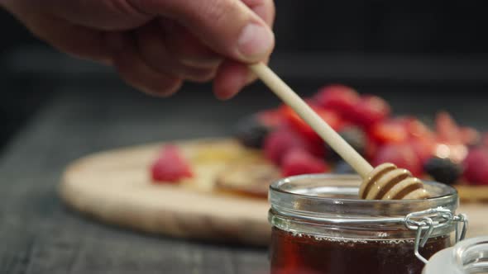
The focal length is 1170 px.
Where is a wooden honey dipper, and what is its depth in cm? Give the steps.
Pixel: (371, 177)
Edges: (249, 66), (423, 198)
Apparent span = √((423 - 249)² + (198 - 66)²) = 218 px
Real span ≈ 8.9 cm
Depth = focal length × real span / apparent span = 1170 × 8.9 / 218 = 47.8 cm
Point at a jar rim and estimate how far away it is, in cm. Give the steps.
Pixel: (346, 198)
Edges: (269, 195), (457, 201)
Apparent span = √((457 - 269)² + (201 - 195)²) = 188 px
Real span ≈ 7.6 cm
Depth = focal length × real span / apparent span = 1170 × 7.6 / 188 = 47.3 cm
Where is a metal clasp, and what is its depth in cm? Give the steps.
Pixel: (433, 224)
Edges: (409, 229), (466, 218)
Apparent span = √((466 - 409)² + (229 - 218)²) = 58 px
Real span ≈ 2.3 cm
Depth = focal length × real span / apparent span = 1170 × 2.3 / 58 = 46.4 cm
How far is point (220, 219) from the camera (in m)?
0.634
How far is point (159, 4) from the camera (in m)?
0.542
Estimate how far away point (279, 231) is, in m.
0.479
